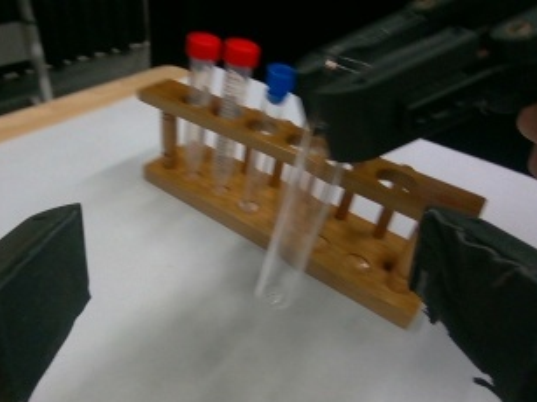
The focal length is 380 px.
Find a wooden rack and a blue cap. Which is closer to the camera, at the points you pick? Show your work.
Wooden rack: pixel (361, 254), depth ≈ 26.7 cm
Blue cap: pixel (282, 74), depth ≈ 22.5 cm
Comparison: 22.5 < 26.7
Answer: blue cap
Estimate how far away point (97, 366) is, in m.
0.209
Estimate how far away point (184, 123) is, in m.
0.432
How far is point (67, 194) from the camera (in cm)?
32.3
